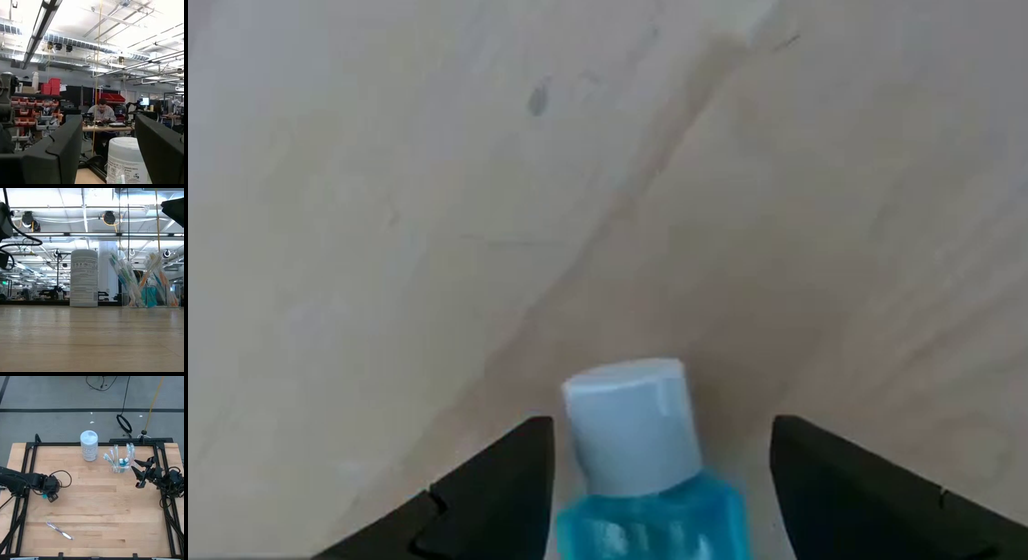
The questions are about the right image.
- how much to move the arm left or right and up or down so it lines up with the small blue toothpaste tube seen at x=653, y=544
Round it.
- 0.00 m left, 0.02 m down
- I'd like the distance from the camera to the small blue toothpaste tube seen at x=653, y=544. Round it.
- 0.11 m
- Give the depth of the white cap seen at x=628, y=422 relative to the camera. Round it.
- 0.11 m
